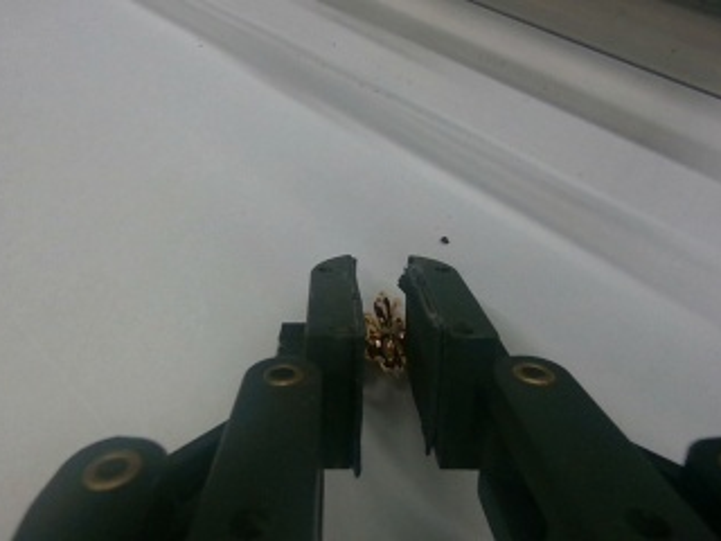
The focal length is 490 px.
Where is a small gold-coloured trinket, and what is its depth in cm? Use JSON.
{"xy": [386, 323], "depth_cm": 9.6}
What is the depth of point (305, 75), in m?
0.159
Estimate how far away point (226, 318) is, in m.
0.121
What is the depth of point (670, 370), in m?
0.106
